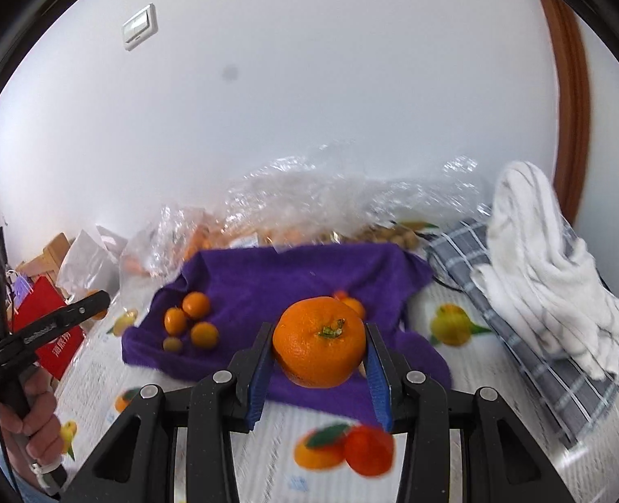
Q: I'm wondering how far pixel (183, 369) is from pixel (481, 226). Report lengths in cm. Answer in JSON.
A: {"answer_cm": 41.9}
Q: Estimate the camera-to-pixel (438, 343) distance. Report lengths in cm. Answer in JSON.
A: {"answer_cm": 22.3}
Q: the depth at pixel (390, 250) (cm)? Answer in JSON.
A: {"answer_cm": 31.5}
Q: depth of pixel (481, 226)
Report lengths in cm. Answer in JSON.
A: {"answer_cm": 29.5}
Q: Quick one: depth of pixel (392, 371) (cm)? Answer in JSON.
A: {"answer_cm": 7.5}
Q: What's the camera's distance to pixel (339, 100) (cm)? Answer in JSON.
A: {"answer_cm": 34.3}
